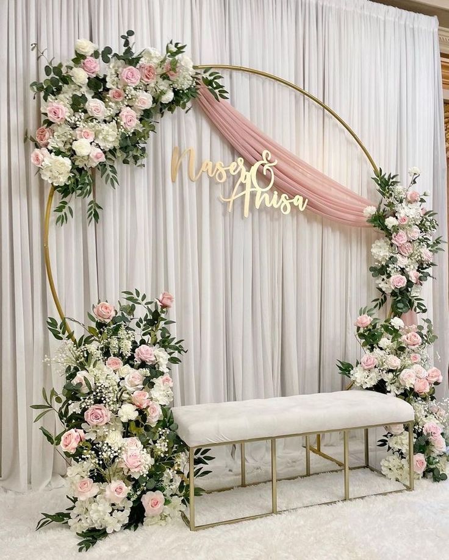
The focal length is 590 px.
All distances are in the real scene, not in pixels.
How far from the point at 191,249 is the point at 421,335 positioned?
1.45 metres

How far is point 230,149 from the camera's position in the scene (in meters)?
3.41

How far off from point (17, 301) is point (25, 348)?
246 mm

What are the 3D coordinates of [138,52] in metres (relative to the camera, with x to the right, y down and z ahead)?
(-0.45, -1.21, 3.16)

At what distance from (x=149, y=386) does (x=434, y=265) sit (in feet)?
6.54

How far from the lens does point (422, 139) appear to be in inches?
157

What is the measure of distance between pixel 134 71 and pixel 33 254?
1029 mm

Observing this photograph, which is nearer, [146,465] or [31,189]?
[146,465]

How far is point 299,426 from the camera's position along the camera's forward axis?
2730 mm

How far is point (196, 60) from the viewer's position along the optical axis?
3301 mm

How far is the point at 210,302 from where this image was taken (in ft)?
10.9

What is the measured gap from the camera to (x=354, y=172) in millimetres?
3746

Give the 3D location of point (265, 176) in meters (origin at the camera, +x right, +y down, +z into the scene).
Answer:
(0.24, -0.60, 3.45)

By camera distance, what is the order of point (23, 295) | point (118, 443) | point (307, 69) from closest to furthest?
point (118, 443), point (23, 295), point (307, 69)

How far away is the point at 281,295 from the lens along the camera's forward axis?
354cm

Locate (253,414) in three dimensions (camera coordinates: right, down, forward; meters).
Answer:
(0.13, 0.61, 2.69)

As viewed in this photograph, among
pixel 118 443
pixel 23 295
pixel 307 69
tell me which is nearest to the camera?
pixel 118 443

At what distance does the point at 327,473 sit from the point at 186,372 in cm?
95

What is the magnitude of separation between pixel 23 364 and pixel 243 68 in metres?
1.98

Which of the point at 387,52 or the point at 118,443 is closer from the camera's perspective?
the point at 118,443

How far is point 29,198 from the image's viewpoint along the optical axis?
3.00m

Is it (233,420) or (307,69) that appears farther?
(307,69)

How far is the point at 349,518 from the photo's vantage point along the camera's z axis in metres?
2.66
